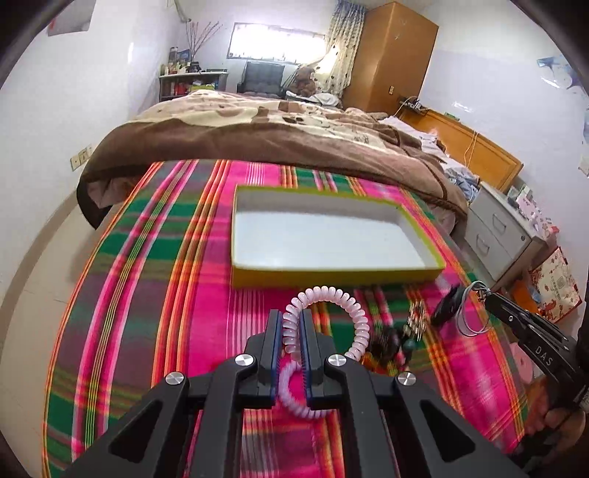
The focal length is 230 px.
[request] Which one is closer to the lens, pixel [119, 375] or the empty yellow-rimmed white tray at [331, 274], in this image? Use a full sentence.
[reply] Pixel [119, 375] and the empty yellow-rimmed white tray at [331, 274] differ in depth, and the closer of them is pixel [119, 375].
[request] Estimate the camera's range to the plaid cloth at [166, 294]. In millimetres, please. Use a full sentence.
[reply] Seen from the camera, the plaid cloth at [166, 294] lies at a depth of 193 millimetres.
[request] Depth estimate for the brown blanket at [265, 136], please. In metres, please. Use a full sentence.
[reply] From the viewpoint of this photo, the brown blanket at [265, 136] is 0.722 metres away.
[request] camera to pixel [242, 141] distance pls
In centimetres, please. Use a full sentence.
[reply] Pixel [242, 141] has a depth from the camera of 67.1 centimetres.
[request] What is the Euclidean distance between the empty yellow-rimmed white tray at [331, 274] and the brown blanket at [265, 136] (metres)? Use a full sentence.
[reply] Taking depth into account, the empty yellow-rimmed white tray at [331, 274] and the brown blanket at [265, 136] are 0.685 metres apart.
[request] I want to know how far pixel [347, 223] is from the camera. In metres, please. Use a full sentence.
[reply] Along the camera's viewing axis, pixel [347, 223] is 0.332 metres out.
